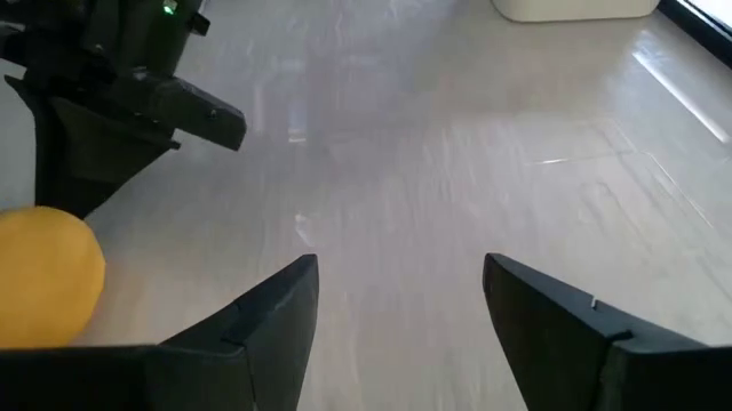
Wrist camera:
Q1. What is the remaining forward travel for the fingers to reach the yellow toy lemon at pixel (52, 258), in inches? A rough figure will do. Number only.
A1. 2

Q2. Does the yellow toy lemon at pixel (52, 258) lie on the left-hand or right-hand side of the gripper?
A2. left

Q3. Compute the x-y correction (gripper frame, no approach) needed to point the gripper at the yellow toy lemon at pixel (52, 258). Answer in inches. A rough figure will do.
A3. 6 left and 1 down

